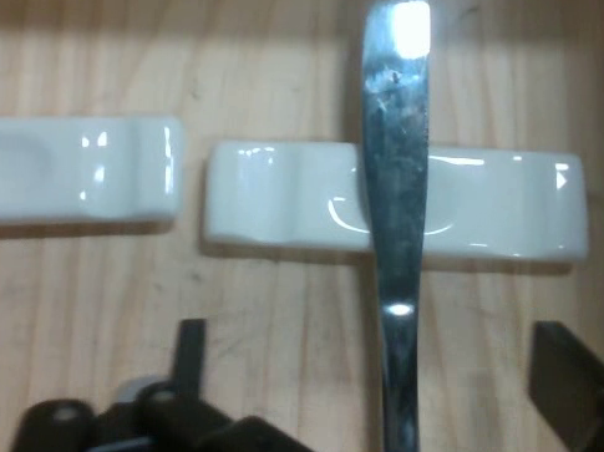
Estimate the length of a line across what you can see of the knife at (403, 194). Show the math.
True size ≈ 1.8 cm
Edges: (366, 194), (426, 194)
Size in the image = 426 − 366 = 60 px
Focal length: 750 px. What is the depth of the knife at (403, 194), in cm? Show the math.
Distance from the camera = focal length × true size / size in the image = 750 × 1.8 / 60 = 22.5 cm
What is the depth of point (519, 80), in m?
0.25
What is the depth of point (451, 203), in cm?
22.7
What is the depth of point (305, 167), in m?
0.23
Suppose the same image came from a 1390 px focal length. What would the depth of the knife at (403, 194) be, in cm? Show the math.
Distance from the camera = focal length × true size / size in the image = 1390 × 1.8 / 60 = 41.7 cm
